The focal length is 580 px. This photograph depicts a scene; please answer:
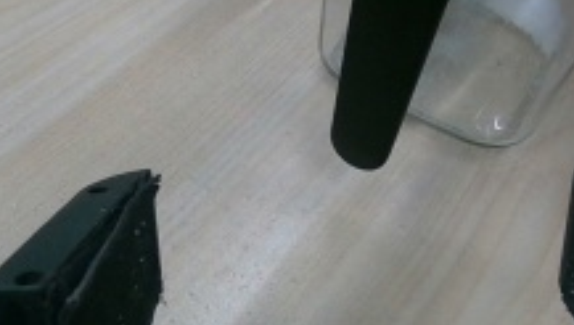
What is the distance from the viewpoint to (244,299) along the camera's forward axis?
14.1cm

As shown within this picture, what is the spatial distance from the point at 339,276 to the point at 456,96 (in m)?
0.059

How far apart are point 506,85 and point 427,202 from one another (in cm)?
3.8

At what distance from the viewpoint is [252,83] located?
0.599 ft

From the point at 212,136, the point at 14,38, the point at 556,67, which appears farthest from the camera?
the point at 14,38

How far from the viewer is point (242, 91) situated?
0.594 feet

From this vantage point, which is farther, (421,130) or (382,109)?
(421,130)

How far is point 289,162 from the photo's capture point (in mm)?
165

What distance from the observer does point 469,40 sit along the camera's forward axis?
0.143m

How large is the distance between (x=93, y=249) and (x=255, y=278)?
0.072 m

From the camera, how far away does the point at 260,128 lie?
17.2 centimetres

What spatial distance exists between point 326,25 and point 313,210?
0.186 feet

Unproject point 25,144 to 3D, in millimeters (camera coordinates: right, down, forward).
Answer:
(-74, -5, 166)

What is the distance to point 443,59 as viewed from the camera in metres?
0.149

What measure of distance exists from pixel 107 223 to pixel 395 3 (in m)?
0.068

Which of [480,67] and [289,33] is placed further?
[289,33]

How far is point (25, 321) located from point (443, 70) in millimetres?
119

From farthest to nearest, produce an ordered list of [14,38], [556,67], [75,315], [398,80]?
1. [14,38]
2. [556,67]
3. [398,80]
4. [75,315]

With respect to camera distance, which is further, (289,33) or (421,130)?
(289,33)

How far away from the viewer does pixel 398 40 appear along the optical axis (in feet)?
0.381

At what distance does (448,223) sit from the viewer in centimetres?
15.5

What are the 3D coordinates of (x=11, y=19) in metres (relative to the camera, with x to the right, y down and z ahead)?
(-0.092, -0.048, 0.196)

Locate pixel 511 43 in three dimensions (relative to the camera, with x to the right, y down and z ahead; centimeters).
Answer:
(5.6, -3.0, 14.1)
